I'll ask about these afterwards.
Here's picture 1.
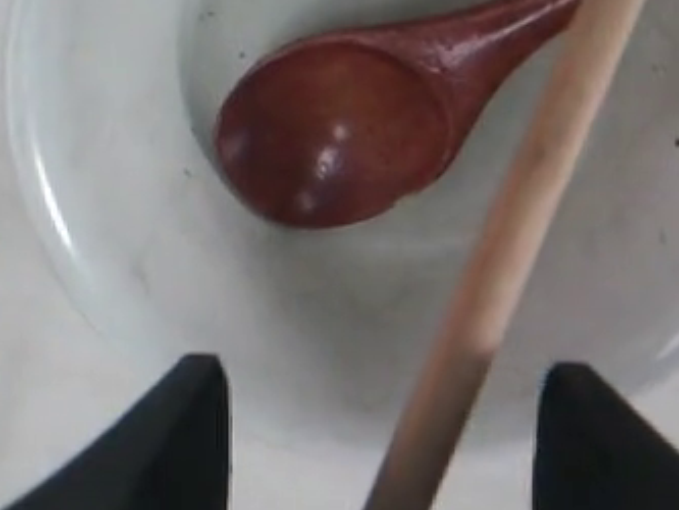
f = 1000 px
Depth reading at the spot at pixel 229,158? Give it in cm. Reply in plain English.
Looking through the camera, the spot at pixel 229,158 is about 19cm away.

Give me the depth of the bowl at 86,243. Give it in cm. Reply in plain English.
The camera is separated from the bowl at 86,243 by 17cm.

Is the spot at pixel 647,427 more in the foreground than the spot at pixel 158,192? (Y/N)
Y

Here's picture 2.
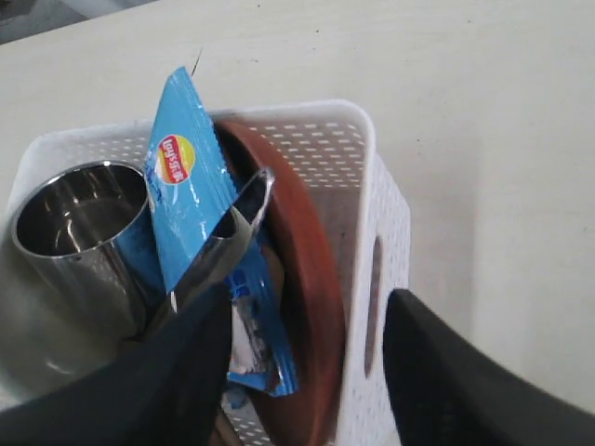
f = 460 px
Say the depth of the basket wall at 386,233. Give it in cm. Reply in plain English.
The basket wall at 386,233 lies at roughly 19cm from the camera.

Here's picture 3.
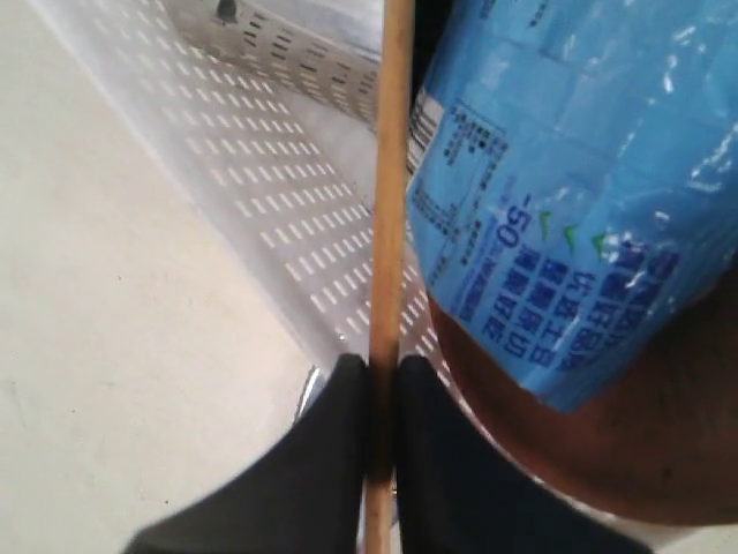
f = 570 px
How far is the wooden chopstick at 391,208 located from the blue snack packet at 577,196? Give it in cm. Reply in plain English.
The segment joining the wooden chopstick at 391,208 and the blue snack packet at 577,196 has a length of 3cm.

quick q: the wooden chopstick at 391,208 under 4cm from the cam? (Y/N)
N

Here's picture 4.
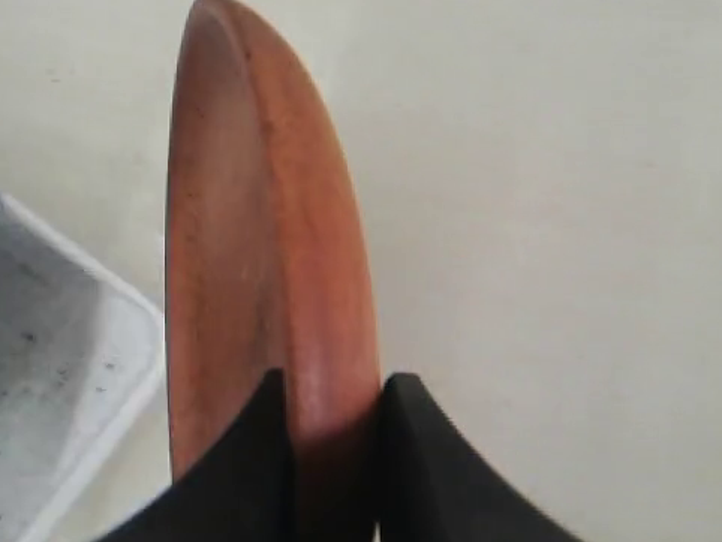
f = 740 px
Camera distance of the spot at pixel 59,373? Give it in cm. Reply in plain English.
From where the picture was taken, the spot at pixel 59,373 is about 33cm away.

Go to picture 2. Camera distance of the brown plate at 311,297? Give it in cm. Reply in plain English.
From the lens, the brown plate at 311,297 is about 15cm away.

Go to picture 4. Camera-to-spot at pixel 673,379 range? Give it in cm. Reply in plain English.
The spot at pixel 673,379 is at a depth of 35cm.

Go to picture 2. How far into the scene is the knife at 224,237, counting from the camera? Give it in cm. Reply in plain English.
Measured from the camera, the knife at 224,237 is 16cm away.

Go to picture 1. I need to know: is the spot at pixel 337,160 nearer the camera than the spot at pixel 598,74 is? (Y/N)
N

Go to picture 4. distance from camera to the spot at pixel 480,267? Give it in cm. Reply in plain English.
The distance from the camera to the spot at pixel 480,267 is 35cm.

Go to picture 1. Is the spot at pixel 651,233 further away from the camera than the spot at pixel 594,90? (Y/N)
Y

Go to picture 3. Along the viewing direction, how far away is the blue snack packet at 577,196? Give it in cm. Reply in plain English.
The distance from the camera to the blue snack packet at 577,196 is 10cm.

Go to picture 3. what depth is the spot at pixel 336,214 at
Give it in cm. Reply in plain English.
The depth of the spot at pixel 336,214 is 19cm.

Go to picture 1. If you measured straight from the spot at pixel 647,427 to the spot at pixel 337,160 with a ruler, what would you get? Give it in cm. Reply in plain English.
A straight line from the spot at pixel 647,427 to the spot at pixel 337,160 would be 9cm long.

